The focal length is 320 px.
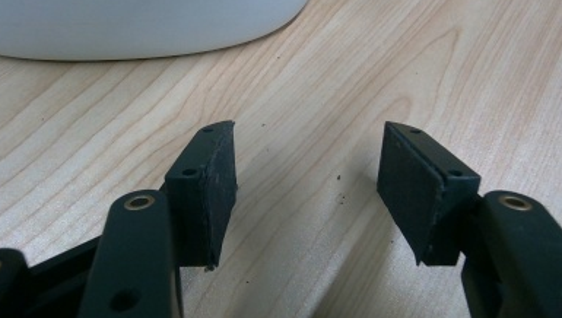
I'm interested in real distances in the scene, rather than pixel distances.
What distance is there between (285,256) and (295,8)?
0.337ft

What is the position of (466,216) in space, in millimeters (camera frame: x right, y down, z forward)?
(41, 13, 69)

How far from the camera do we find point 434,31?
140 mm

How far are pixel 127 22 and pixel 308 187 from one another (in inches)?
3.50

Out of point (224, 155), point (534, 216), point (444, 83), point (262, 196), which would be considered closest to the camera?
point (534, 216)

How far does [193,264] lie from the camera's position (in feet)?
0.245

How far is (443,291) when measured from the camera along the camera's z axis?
92 mm

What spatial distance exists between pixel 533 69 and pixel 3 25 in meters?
0.208

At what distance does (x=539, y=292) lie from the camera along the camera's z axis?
1.78 inches

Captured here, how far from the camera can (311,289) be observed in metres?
0.093

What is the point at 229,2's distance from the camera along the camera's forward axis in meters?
0.117

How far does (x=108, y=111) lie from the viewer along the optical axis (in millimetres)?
121

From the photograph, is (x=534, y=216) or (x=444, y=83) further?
(x=444, y=83)

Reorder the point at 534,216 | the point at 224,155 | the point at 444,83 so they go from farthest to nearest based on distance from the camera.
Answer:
the point at 444,83 > the point at 224,155 > the point at 534,216

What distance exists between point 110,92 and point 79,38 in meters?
0.022

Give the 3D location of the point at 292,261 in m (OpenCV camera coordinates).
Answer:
(0.004, 0.031, 0.097)

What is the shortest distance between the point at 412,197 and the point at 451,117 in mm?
58

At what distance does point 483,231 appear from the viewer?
6.3 cm

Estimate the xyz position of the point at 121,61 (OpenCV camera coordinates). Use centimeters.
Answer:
(-6.6, -4.1, 13.2)

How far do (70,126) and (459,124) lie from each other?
0.146 metres

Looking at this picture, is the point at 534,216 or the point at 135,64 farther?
the point at 135,64

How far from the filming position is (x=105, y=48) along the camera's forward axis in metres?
0.123

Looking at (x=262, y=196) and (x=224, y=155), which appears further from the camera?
(x=262, y=196)
